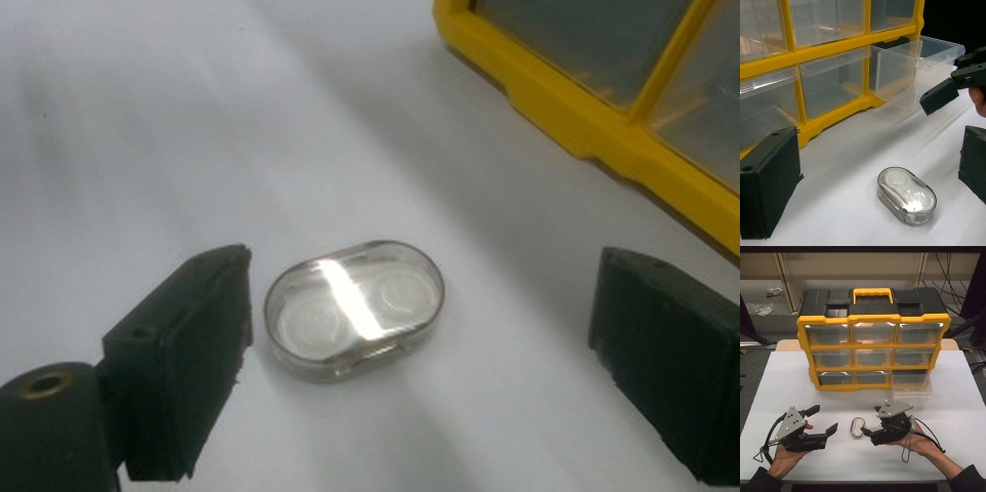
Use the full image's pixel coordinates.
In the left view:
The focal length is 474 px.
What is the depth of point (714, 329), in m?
0.064
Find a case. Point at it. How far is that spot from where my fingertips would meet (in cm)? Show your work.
Where the fingertips would meet: pixel (414, 266), depth ≈ 11.2 cm
Case: pixel (355, 308), depth ≈ 15.8 cm
Forward = object depth - fingertip depth = 15.8 - 11.2 = 4.6 cm
Right of the fingertips ≈ -1.6 cm
Down from the fingertips ≈ 1.7 cm
Total distance = √(forward² + right² + down²) = √(4.6² + (-1.6)² + 1.7²) = 5.2 cm
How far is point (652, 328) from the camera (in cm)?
7.5
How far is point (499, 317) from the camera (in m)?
0.179
